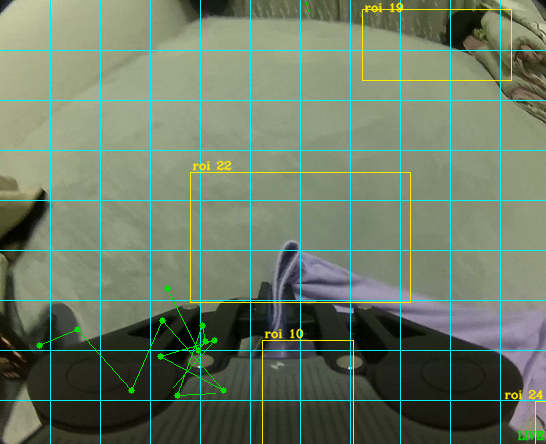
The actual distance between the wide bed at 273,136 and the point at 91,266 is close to 262 mm.
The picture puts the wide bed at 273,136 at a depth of 309 mm.
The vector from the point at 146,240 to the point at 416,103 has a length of 463 mm.
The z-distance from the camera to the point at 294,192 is 250 mm.
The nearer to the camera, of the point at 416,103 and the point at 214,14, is the point at 416,103.
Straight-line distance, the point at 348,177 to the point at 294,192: 62 mm.
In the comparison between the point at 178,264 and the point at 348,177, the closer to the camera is the point at 178,264.
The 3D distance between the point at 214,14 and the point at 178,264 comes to 2185 mm.
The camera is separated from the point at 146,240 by 227 mm.
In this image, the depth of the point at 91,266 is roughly 212 mm.
